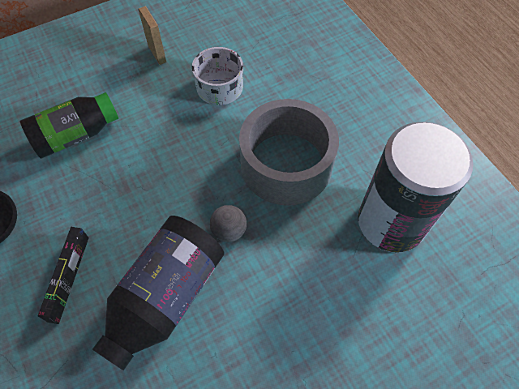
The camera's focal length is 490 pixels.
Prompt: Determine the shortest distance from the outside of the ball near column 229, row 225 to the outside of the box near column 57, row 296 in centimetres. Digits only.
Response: 11.7

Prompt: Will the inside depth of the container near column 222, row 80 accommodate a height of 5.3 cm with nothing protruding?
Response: no

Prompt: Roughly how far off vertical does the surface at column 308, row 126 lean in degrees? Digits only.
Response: 0

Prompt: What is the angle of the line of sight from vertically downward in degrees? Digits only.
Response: 28

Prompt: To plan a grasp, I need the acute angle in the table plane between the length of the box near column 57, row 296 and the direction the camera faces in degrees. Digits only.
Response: 9

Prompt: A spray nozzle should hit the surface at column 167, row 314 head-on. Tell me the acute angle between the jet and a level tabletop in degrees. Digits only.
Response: 36

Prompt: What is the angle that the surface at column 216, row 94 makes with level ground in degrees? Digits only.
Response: 88

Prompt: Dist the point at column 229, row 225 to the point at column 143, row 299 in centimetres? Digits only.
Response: 10.2

